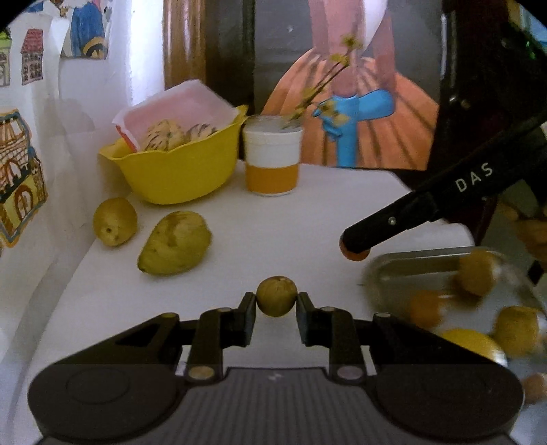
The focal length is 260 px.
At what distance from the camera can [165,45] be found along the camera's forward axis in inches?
12.16

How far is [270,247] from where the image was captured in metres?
0.26

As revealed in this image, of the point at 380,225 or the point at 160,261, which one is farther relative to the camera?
the point at 160,261

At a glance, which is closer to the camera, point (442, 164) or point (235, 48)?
point (235, 48)

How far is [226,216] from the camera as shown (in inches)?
12.11

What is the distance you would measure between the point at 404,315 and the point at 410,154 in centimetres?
71.8

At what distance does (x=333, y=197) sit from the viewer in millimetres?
354

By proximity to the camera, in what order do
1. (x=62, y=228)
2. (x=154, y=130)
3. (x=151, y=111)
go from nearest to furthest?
(x=62, y=228)
(x=154, y=130)
(x=151, y=111)

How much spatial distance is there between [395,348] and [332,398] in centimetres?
3.1

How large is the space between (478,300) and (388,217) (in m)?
0.16

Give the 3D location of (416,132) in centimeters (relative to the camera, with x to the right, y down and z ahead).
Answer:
(45.1, -34.0, 67.2)

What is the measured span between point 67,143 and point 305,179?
34.8cm

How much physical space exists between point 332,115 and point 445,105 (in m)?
0.68

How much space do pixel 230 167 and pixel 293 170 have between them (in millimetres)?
87

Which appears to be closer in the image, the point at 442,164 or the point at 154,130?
the point at 154,130

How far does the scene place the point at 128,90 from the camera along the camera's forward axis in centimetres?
33.2

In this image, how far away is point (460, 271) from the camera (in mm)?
196

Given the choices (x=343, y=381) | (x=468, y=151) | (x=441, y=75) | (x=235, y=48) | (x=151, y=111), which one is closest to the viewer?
(x=343, y=381)

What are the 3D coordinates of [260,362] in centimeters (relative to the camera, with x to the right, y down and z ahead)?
(-1.0, 8.2, 15.4)

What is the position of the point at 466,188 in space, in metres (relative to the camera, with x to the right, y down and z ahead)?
(0.084, -0.022, 0.087)

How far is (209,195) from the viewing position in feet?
1.16

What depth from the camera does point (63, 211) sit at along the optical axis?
0.20 m

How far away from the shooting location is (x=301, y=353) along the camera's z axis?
160mm
